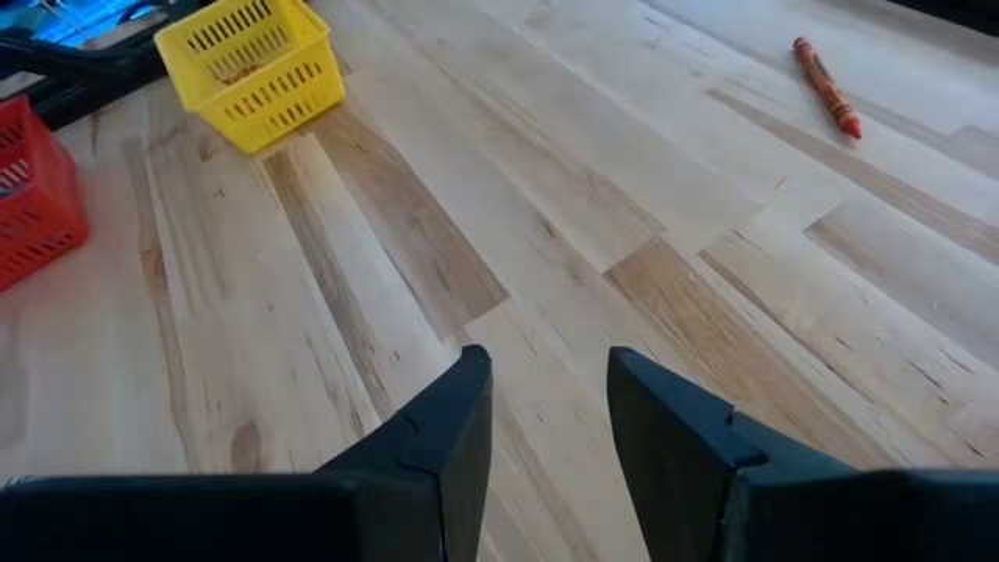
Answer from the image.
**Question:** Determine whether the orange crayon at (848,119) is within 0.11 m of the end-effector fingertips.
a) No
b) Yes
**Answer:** a

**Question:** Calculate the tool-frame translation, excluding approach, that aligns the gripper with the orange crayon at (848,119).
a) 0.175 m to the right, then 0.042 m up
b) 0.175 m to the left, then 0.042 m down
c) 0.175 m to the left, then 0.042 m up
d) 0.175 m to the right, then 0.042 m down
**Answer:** a

